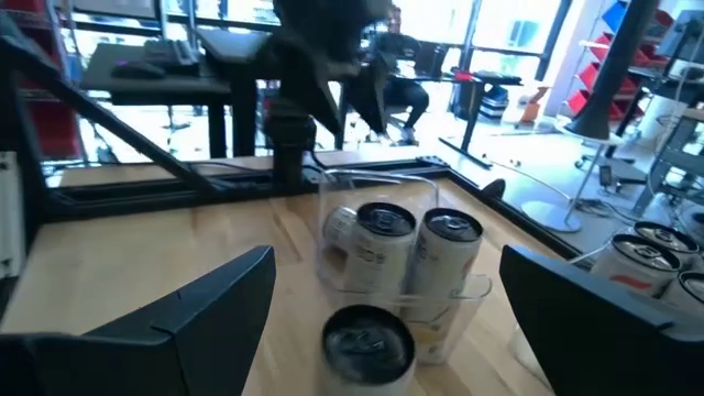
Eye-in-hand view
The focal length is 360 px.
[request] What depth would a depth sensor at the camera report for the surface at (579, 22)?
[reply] 4.01 m
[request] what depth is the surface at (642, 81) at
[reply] 3.06 m
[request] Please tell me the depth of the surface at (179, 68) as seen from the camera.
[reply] 1.04 m
